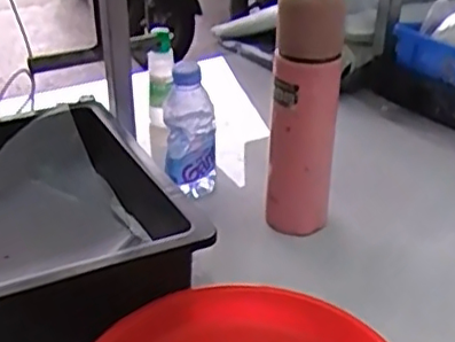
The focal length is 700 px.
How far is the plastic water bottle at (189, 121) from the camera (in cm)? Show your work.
Endpoints: (187, 60), (191, 197)
Actual size ≈ 15.4 cm
Size in the image = √((191 - 187)² + (197 - 60)²) = 137 px
Distance = focal length · actual size / size in the image = 700 · 15.4 / 137 = 78.7 cm
